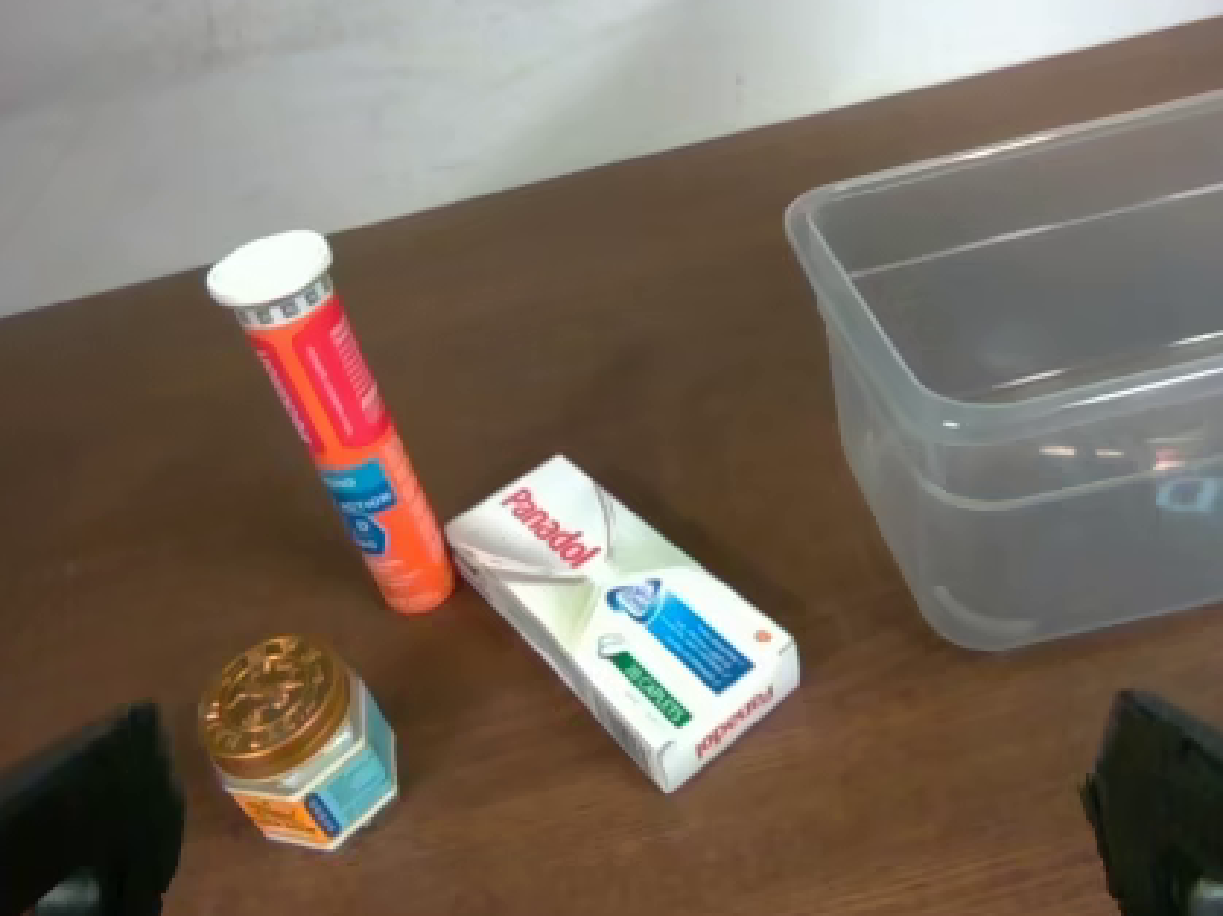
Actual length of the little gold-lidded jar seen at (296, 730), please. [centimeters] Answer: about 5.8 cm
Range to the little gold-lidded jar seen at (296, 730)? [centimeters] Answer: about 24.3 cm
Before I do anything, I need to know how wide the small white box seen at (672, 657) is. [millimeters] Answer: about 51 mm
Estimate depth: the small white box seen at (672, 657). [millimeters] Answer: about 267 mm
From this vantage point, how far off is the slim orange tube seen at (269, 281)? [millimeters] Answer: about 255 mm
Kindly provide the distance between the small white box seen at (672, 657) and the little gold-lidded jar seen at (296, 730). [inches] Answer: about 4.0 in
